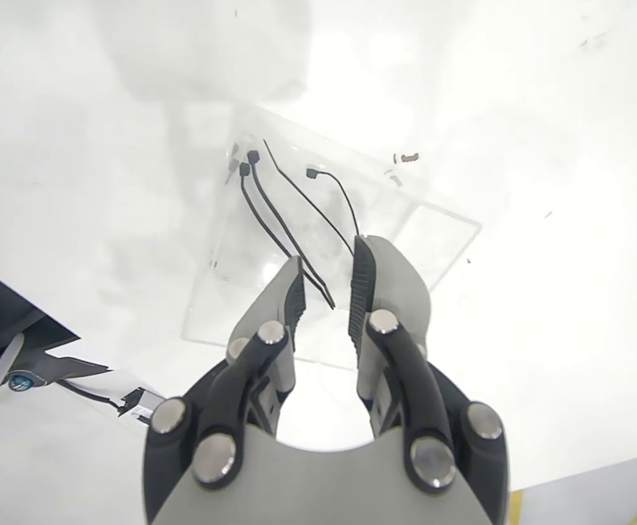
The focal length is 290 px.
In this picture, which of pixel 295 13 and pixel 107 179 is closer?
pixel 295 13

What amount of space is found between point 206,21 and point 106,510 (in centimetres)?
276.3

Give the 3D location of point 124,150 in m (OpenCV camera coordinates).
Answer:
(-0.080, -0.047, 0.120)

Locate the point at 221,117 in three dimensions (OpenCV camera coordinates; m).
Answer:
(-0.039, -0.059, 0.115)

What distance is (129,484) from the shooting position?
5.638ft

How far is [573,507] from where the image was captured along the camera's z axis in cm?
242.0

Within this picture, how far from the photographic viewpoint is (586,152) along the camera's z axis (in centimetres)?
13.4

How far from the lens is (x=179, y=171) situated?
0.13m

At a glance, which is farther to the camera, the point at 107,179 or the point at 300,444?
the point at 300,444

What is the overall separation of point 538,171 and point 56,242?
238 mm

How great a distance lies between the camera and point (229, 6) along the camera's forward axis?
9.6 cm

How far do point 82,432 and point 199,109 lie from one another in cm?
187.6

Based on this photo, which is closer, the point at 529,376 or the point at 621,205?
the point at 621,205

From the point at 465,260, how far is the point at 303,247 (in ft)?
0.32

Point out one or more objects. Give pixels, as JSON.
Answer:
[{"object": "shallow clear tray", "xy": [441, 247]}]

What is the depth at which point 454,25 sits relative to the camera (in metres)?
0.10

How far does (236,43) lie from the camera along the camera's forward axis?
102 mm

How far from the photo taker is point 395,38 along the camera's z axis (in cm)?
10.4
